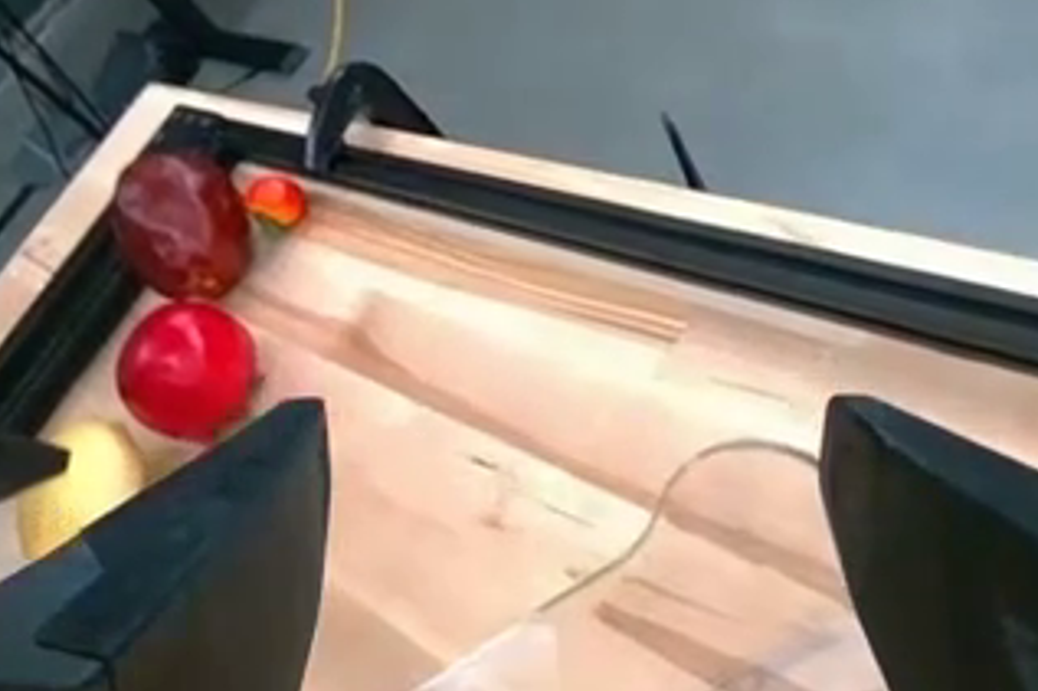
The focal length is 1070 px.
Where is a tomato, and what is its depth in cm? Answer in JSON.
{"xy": [188, 355], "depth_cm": 53.2}
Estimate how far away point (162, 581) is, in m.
0.068
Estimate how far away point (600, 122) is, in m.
1.868
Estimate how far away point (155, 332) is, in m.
0.539
